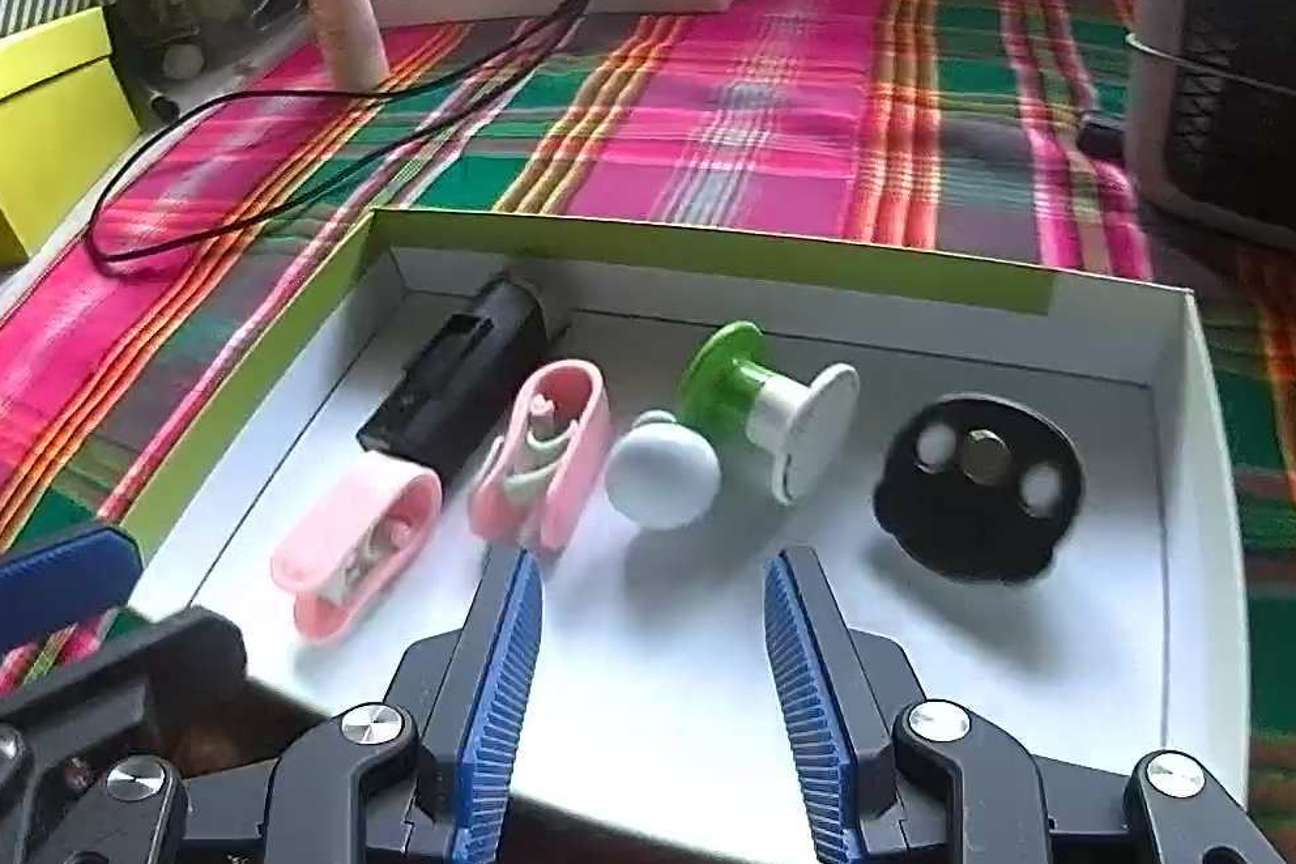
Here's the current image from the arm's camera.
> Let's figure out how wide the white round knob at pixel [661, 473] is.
2.5 cm
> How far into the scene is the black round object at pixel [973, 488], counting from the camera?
16.1 cm
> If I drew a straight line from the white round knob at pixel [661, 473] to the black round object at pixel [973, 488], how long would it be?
6.8 cm
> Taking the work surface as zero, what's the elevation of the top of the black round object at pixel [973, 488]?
2.7 cm
